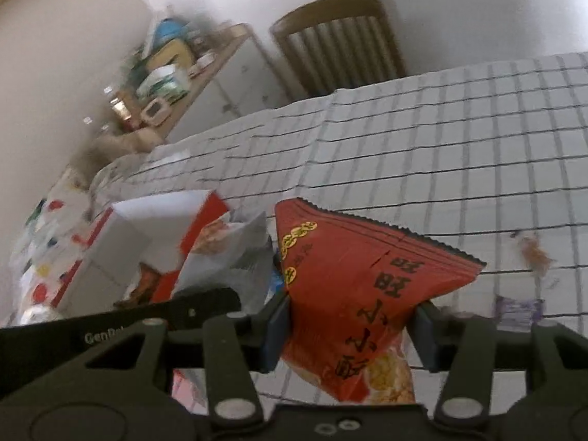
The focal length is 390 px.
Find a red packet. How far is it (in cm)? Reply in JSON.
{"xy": [358, 286], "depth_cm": 11.4}
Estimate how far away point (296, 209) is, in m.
0.15
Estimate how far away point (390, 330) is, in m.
0.11
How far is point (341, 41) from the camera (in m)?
1.21
